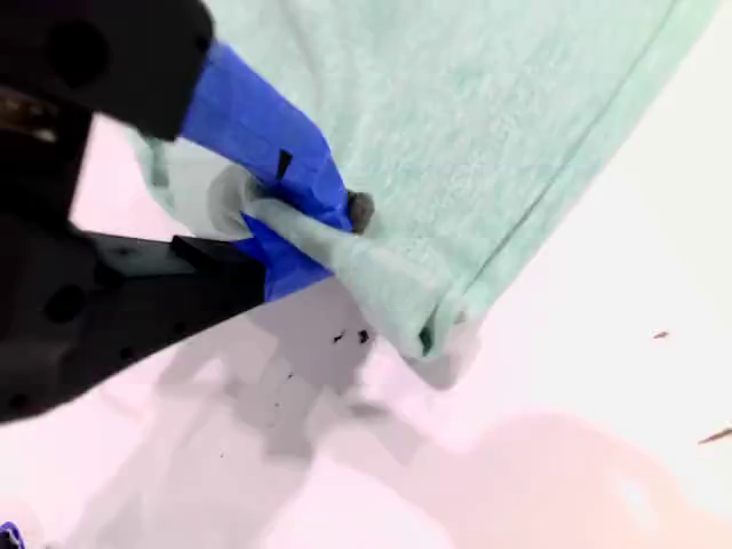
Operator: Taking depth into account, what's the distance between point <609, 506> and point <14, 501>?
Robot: ~0.147 meters
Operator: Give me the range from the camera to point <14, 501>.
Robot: ~0.134 meters
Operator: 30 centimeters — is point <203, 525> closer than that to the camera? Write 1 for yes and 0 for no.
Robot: 1
